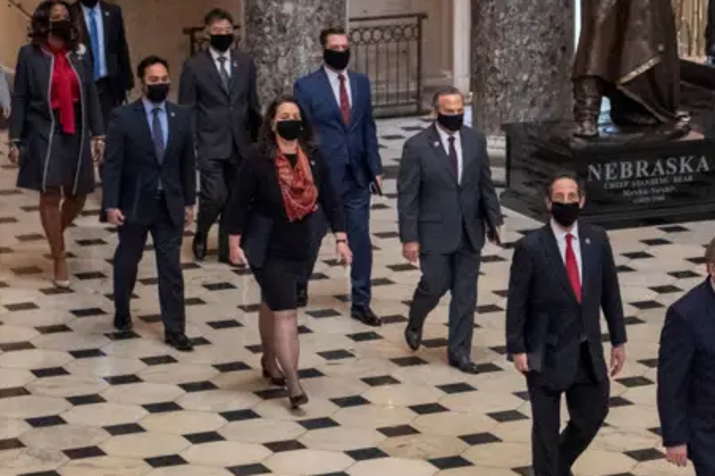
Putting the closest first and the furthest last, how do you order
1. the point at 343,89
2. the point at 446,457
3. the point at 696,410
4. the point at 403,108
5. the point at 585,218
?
the point at 696,410 < the point at 446,457 < the point at 343,89 < the point at 585,218 < the point at 403,108

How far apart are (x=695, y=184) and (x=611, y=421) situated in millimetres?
4532

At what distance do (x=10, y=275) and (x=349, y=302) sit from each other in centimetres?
214

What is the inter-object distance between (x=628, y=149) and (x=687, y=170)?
48 cm

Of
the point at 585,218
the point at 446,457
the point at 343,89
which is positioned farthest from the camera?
the point at 585,218

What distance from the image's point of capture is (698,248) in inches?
545

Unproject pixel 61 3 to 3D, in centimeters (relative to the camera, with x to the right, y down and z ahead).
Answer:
(-176, -139, 1302)

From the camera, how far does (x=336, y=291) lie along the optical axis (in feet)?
42.1

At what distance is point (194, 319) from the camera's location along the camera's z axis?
40.1ft

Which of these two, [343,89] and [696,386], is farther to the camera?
[343,89]

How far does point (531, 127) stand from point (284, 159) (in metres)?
4.91

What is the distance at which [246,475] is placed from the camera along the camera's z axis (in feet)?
31.8

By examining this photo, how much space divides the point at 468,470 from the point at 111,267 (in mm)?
4270

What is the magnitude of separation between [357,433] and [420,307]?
1218mm

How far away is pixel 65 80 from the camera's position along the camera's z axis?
495 inches

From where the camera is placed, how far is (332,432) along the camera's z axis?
1029cm

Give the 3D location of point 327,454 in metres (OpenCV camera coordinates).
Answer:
(-0.14, 0.99, 9.98)

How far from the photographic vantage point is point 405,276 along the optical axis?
1314cm

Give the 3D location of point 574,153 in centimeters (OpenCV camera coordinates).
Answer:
(142, -56, 1430)

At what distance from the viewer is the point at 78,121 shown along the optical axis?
41.7ft

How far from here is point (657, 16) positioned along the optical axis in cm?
1414

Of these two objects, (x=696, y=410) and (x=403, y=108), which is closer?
(x=696, y=410)

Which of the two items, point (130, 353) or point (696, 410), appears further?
point (130, 353)
